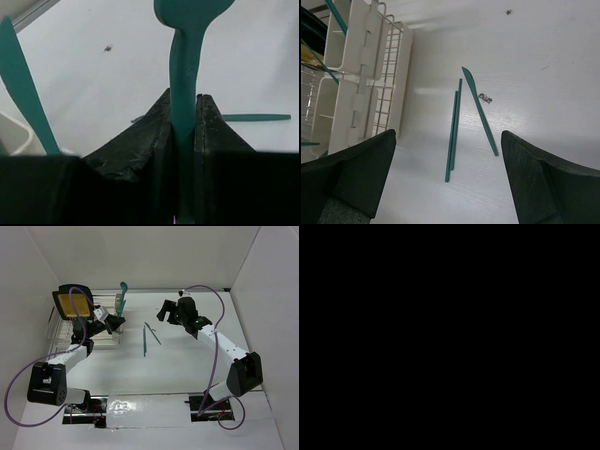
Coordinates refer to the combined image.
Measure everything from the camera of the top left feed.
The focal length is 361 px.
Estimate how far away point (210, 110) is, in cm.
12.2
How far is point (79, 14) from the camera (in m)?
0.567
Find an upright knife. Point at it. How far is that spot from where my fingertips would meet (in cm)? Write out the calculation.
Where the fingertips would meet: pixel (188, 102), depth ~ 14.9 cm
Upright knife: pixel (20, 87), depth ~ 19.0 cm
Forward = object depth - fingertip depth = 19.0 - 14.9 = 4.1 cm
Right of the fingertips ~ -9.1 cm
Down from the fingertips ~ -0.3 cm
Total distance = sqrt(forward**2 + right**2 + down**2) = sqrt(4.1**2 + (-9.1)**2 + (-0.3)**2) = 10.0 cm
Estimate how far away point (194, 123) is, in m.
0.113
